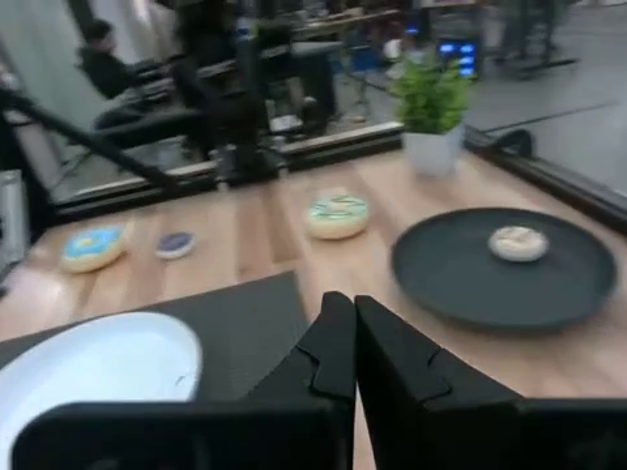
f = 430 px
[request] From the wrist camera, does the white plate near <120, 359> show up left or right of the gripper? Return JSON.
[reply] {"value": "left"}
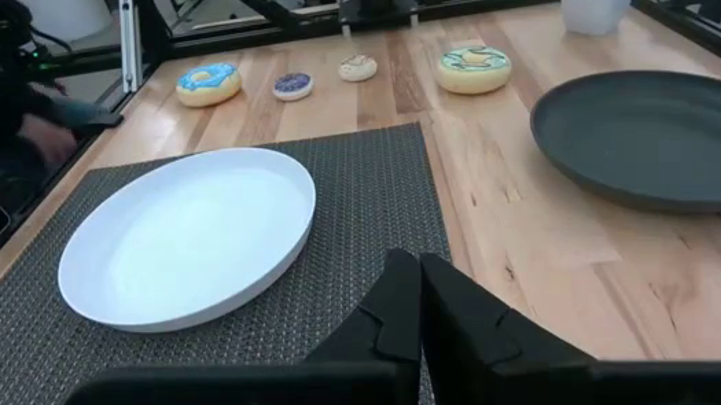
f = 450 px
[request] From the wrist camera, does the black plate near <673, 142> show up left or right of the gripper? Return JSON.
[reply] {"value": "right"}
